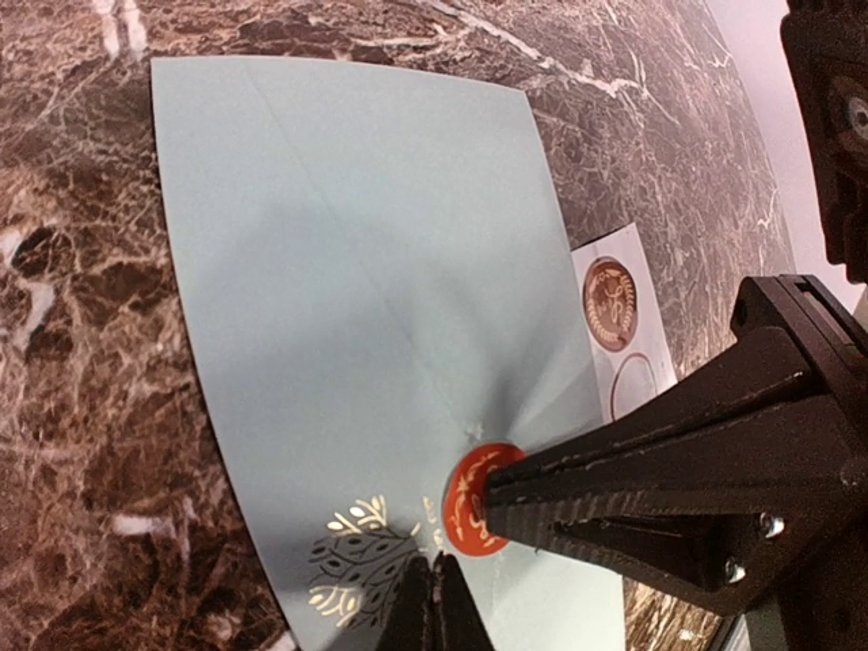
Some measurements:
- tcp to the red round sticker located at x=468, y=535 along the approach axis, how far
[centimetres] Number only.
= 1.2
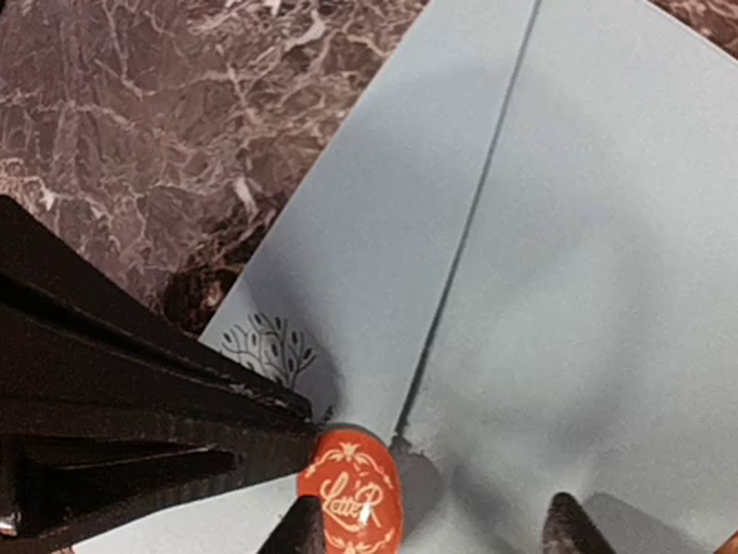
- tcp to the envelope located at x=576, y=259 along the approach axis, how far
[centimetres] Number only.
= 3.0
